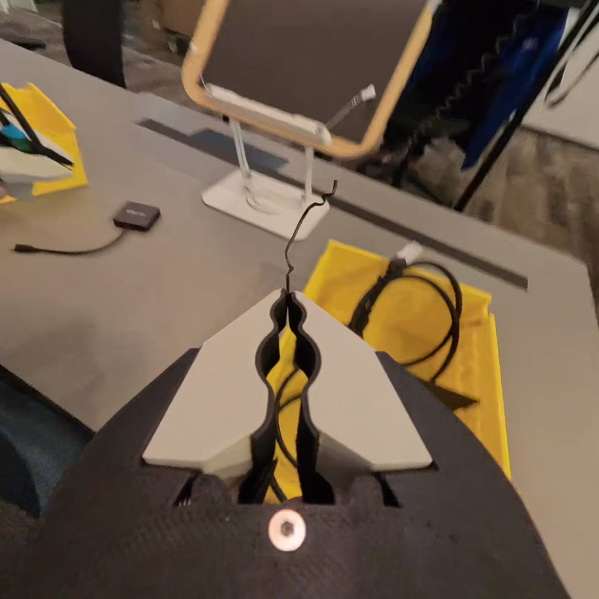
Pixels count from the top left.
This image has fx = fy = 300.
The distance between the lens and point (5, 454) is 28.4 centimeters.
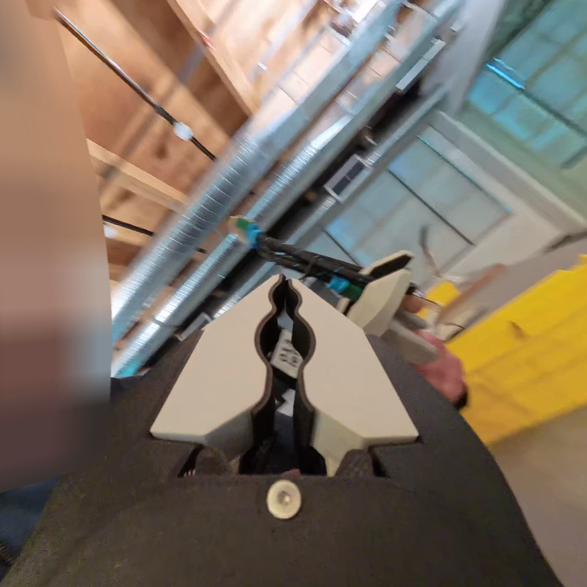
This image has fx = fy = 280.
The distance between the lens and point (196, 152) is 313.5 centimeters.
